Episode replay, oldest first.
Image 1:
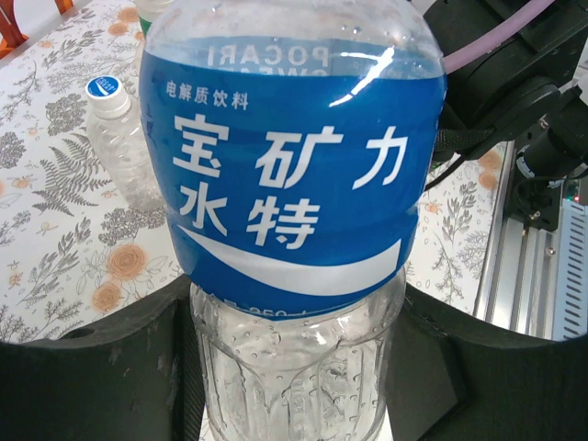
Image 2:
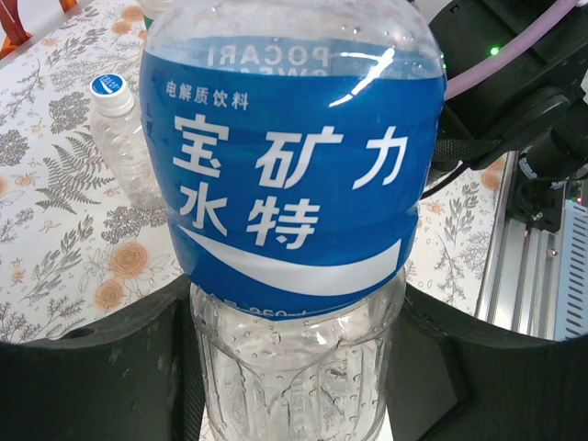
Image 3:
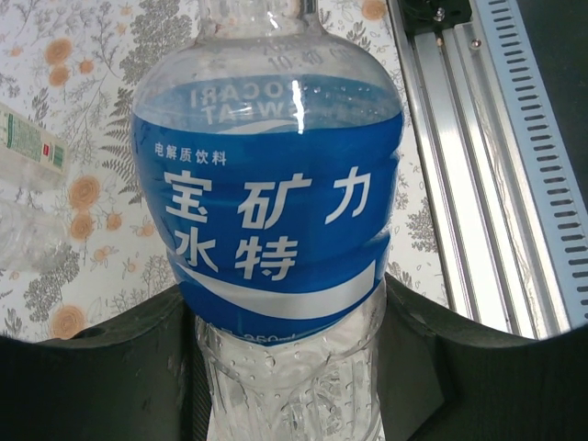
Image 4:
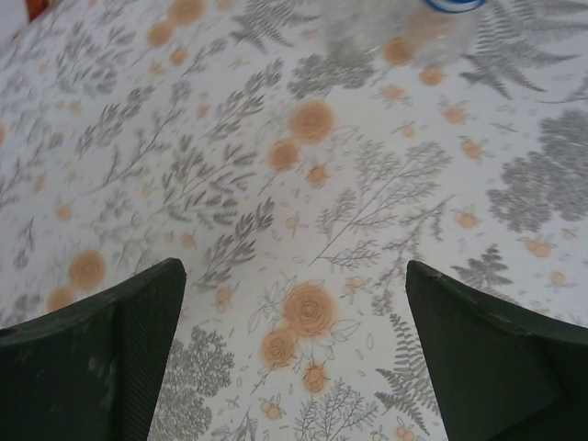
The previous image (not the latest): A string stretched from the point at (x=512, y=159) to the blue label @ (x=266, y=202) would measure 36.1 centimeters.
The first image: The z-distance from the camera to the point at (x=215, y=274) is 7.3 centimeters.
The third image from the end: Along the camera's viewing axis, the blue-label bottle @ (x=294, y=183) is 5.9 centimeters out.
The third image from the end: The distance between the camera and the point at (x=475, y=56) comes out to 18.7 centimeters.
